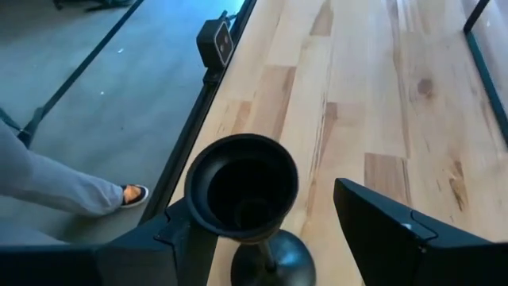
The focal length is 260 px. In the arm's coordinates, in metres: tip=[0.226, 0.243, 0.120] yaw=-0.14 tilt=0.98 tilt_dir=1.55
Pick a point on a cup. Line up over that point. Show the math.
Cup: at (240, 187)
Going straight down, the gripper lands at: (284, 186)
Offset right in the image: about -0.015 m
Offset up in the image: about -0.006 m
Image right, in the arm's axes = (cos(yaw), sin(yaw)) = (cos(-0.14), sin(-0.14)) = (0.990, -0.140)
Image up, in the arm's axes = (-sin(yaw), cos(yaw)) = (0.140, 0.990)
Move = offset right * image right + offset up * image up = -0.015 * (0.990, -0.140) + (-0.006) * (0.140, 0.990) = (-0.016, -0.004) m
New position = tip + move = (0.226, 0.243) + (-0.016, -0.004) = (0.210, 0.239) m
Distance to move = sqrt((-0.016)^2 + (-0.004)^2) = 0.016 m
Lined up to begin with (within 0.02 m)? 0.016 < 0.02, so yes
